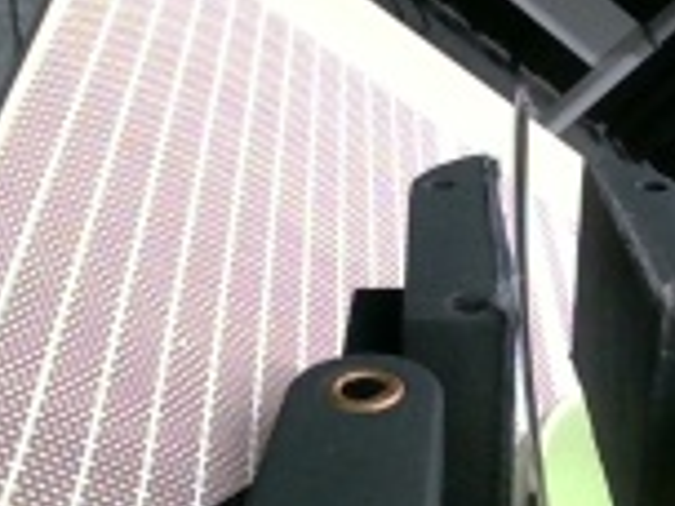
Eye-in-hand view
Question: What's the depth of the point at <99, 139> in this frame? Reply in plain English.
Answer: The range from the camera to the point at <99, 139> is 261 mm.

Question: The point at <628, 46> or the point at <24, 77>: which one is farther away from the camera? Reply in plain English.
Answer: Of the point at <628, 46> and the point at <24, 77>, the more remote from the camera is the point at <628, 46>.

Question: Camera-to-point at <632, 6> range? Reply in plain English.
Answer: The camera is separated from the point at <632, 6> by 2166 mm.

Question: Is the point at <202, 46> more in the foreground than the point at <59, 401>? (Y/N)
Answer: N.

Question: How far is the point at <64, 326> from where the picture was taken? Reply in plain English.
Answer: The point at <64, 326> is at a depth of 219 mm.

